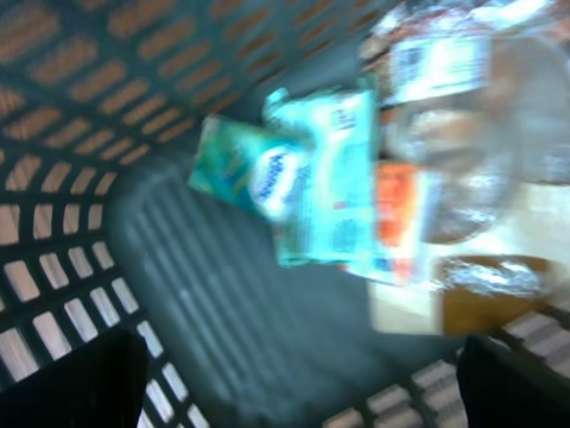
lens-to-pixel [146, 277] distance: 290 millimeters
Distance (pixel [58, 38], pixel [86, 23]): 11 millimeters
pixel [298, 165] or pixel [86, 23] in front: Pixel [86, 23]
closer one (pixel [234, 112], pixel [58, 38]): Pixel [58, 38]
